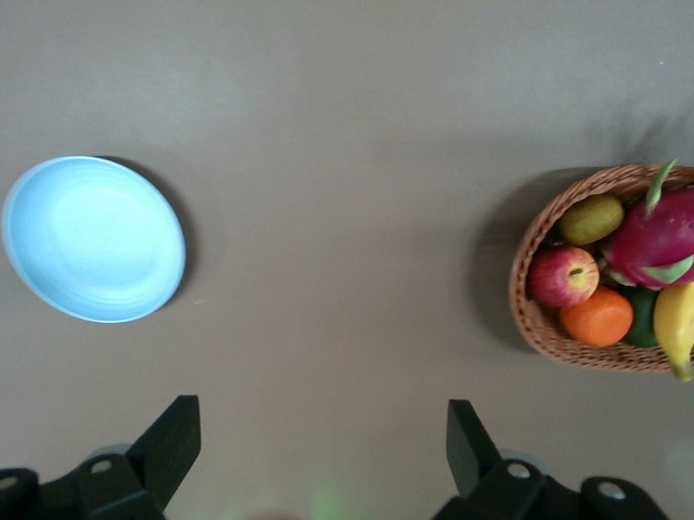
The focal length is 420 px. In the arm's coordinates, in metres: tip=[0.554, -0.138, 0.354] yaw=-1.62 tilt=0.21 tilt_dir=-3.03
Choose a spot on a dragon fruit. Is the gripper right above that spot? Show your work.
Dragon fruit: at (648, 251)
Where the gripper would land: (331, 231)
Error right in the image ≈ 0.324 m
Error up in the image ≈ -0.007 m
Image right, in the arm's axes = (cos(yaw), sin(yaw)) = (cos(-1.62), sin(-1.62)) = (-0.049, -0.999)
Image up, in the arm's axes = (-sin(yaw), cos(yaw)) = (0.999, -0.049)
Move = error right × image right + error up × image up = 0.324 × (-0.049, -0.999) + (-0.007) × (0.999, -0.049) = (-0.023, -0.323) m
New position = tip + move = (0.554, -0.138) + (-0.023, -0.323) = (0.531, -0.461) m
Length of the move = √((-0.023)² + (-0.323)²) = 0.324 m
Lined up (within 0.02 m)? 0.324 ≥ 0.02, so no
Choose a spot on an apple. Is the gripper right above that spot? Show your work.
Apple: at (562, 273)
Where the gripper would land: (331, 231)
Error right in the image ≈ 0.248 m
Error up in the image ≈ -0.036 m
Image right, in the arm's axes = (cos(yaw), sin(yaw)) = (cos(-1.62), sin(-1.62)) = (-0.049, -0.999)
Image up, in the arm's axes = (-sin(yaw), cos(yaw)) = (0.999, -0.049)
Move = error right × image right + error up × image up = 0.248 × (-0.049, -0.999) + (-0.036) × (0.999, -0.049) = (-0.048, -0.246) m
New position = tip + move = (0.554, -0.138) + (-0.048, -0.246) = (0.506, -0.384) m
Length of the move = √((-0.048)² + (-0.246)²) = 0.251 m
Lined up (within 0.02 m)? 0.251 ≥ 0.02, so no
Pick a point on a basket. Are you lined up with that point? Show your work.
Basket: at (627, 183)
Where the gripper would land: (331, 231)
Error right in the image ≈ 0.317 m
Error up in the image ≈ 0.058 m
Image right, in the arm's axes = (cos(yaw), sin(yaw)) = (cos(-1.62), sin(-1.62)) = (-0.049, -0.999)
Image up, in the arm's axes = (-sin(yaw), cos(yaw)) = (0.999, -0.049)
Move = error right × image right + error up × image up = 0.317 × (-0.049, -0.999) + 0.058 × (0.999, -0.049) = (0.042, -0.320) m
New position = tip + move = (0.554, -0.138) + (0.042, -0.320) = (0.596, -0.458) m
Length of the move = √(0.042² + (-0.320)²) = 0.323 m
Lined up (within 0.02 m)? 0.323 ≥ 0.02, so no
